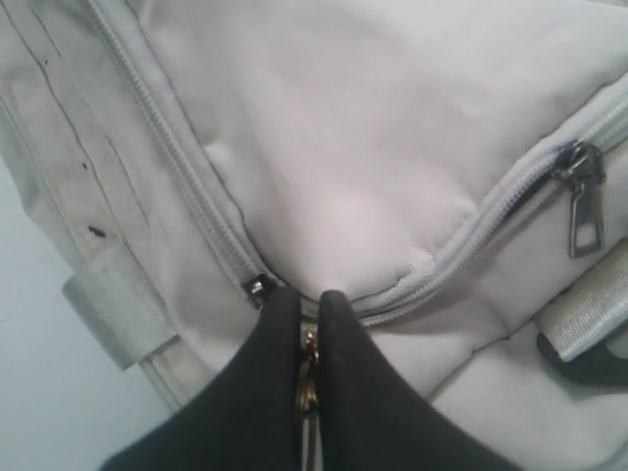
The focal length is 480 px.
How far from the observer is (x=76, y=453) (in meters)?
0.292

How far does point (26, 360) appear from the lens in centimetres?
30.1

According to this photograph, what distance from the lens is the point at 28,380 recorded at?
29.9 cm

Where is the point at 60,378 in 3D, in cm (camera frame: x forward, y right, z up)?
(29.8, -15.4, -10.1)

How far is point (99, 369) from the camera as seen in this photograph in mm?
297

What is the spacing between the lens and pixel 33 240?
30.7 centimetres

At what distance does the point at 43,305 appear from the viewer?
304mm

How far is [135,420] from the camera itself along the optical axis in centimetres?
29.2

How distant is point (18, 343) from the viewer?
302mm

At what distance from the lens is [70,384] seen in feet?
0.977
